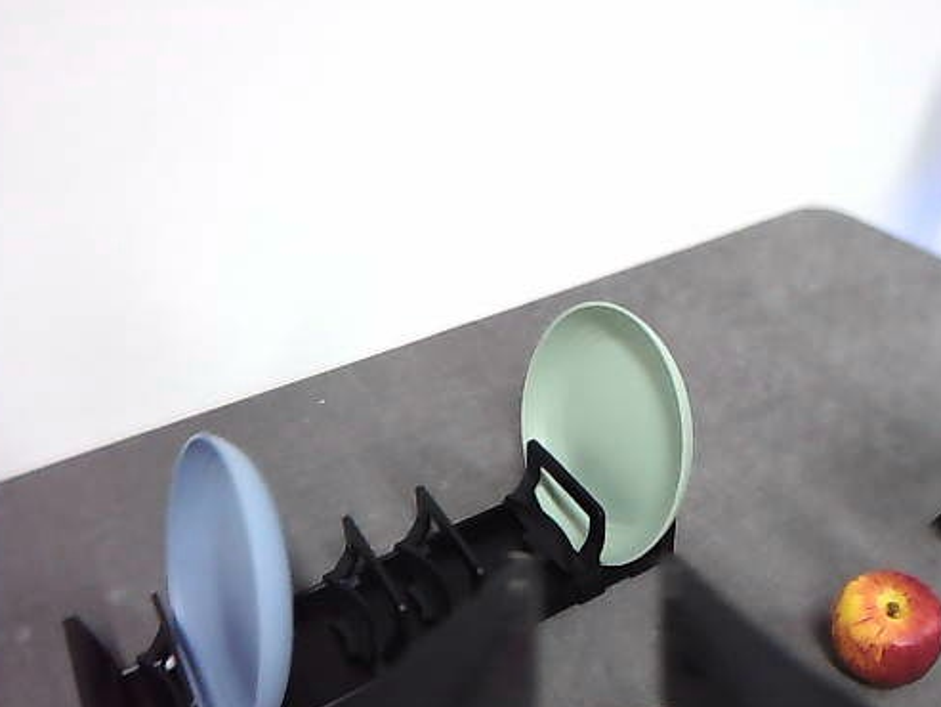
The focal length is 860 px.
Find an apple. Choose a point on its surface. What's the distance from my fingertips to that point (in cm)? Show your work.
Where the fingertips would meet: at (597, 583), depth ≈ 13.3 cm
Apple: at (890, 627), depth ≈ 56.2 cm
Ahead = object depth - fingertip depth = 56.2 - 13.3 = 42.9 cm
Right of the fingertips ≈ 18.9 cm
Down from the fingertips ≈ 11.5 cm
Total distance = √(ahead² + right² + down²) = √(42.9² + 18.9² + 11.5²) = 48.3 cm
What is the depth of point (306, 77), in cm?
74.7
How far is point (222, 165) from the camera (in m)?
0.743
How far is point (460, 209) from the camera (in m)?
0.899
